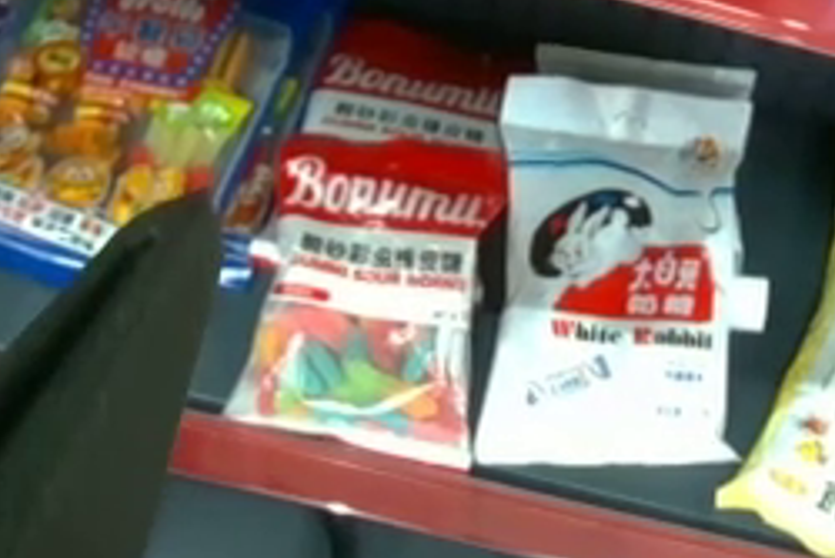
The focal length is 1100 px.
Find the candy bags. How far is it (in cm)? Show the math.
Pixel: (622, 285)
Edge pixels: (505, 255), (741, 273)
Apparent span = √((741 − 505)² + (273 − 255)²) = 237 px
Real span ≈ 13.1 cm
Distance = focal length × real span ÷ apparent span = 1100 × 13.1 ÷ 237 = 60.8 cm
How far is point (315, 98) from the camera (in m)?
0.650
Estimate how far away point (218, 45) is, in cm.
63.3
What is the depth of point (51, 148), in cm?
58.7
